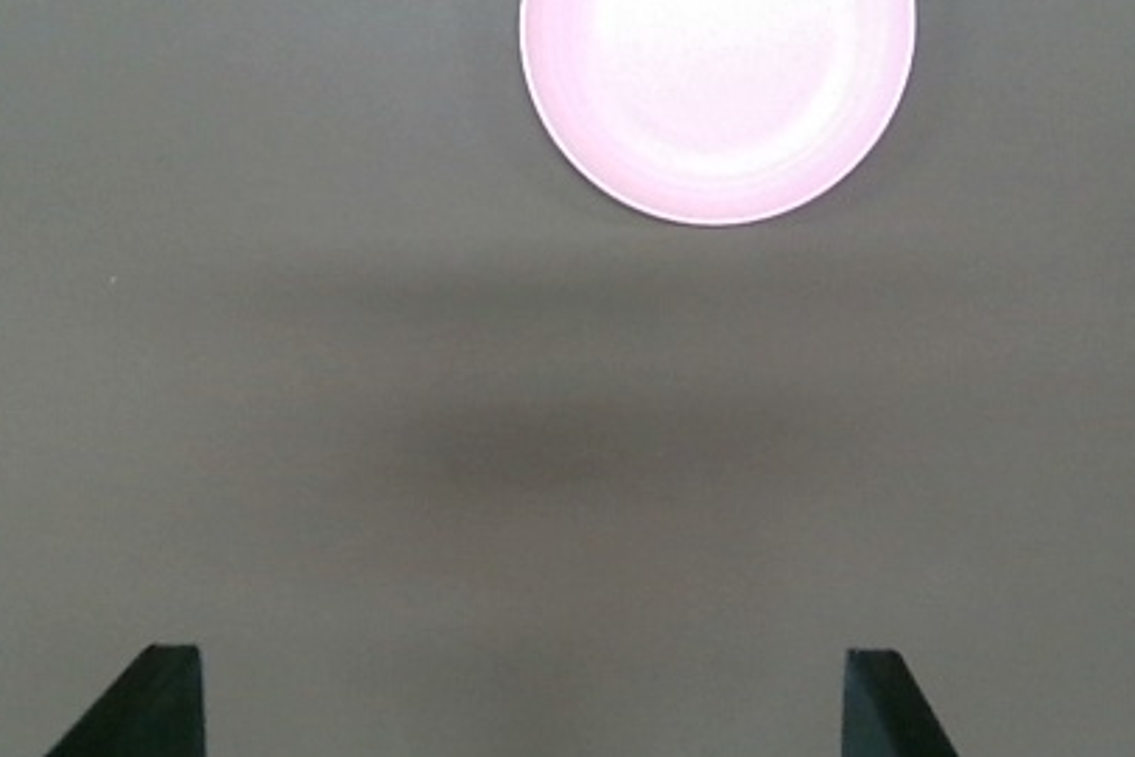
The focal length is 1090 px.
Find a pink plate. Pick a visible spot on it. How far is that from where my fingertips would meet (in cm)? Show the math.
Where the fingertips would meet: at (527, 672), depth ≈ 16.4 cm
Pink plate: at (719, 1), depth ≈ 55.6 cm
Forward = object depth - fingertip depth = 55.6 - 16.4 = 39.2 cm
Right of the fingertips ≈ 7.4 cm
Down from the fingertips ≈ -19.7 cm
Straight-line distance = √(forward² + right² + down²) = √(39.2² + 7.4² + (-19.7)²) = 44.5 cm
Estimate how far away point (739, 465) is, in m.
0.614
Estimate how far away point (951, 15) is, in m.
0.562
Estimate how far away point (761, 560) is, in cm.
62.6
